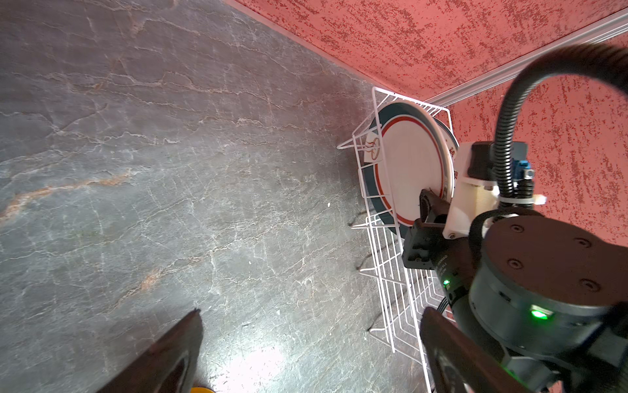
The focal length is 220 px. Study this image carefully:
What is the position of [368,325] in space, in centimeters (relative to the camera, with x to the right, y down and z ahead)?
(11.0, 23.5, 42.7)

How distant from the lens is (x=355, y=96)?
0.497 m

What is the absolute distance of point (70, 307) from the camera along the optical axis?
0.188 meters

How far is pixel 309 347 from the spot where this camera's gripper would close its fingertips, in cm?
29.2

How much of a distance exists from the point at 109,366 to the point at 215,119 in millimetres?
260

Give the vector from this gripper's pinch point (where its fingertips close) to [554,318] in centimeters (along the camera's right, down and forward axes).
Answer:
(12.3, 0.7, 1.7)

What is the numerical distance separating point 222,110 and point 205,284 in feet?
0.675

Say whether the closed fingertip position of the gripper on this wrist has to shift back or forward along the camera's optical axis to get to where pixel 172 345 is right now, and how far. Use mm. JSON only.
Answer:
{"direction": "back", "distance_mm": 19}

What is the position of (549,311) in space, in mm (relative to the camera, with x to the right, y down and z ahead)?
(119, 54, 110)

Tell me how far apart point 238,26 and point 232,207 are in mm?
252

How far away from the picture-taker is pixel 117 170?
0.219 m

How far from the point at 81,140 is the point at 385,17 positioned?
1.558 ft

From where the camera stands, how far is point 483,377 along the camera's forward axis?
0.201 ft

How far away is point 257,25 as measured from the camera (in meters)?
0.351

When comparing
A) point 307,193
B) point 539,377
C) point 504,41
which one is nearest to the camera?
point 539,377

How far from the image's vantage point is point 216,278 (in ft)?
0.867

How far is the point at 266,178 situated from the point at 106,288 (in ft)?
0.660

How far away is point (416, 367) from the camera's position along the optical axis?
513 millimetres

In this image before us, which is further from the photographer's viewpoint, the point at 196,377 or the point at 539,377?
the point at 196,377

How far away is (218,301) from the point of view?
0.262 m

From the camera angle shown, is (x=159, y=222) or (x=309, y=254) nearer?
(x=159, y=222)

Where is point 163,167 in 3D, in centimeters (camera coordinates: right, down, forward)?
(-16.4, -2.9, 24.4)

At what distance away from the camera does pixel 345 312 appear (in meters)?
0.392

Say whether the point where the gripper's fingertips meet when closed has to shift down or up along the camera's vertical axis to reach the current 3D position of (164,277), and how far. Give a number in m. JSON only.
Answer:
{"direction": "down", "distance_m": 0.030}

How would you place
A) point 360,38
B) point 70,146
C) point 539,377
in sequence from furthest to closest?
point 360,38 > point 70,146 > point 539,377

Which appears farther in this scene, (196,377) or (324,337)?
(324,337)

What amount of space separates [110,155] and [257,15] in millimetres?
292
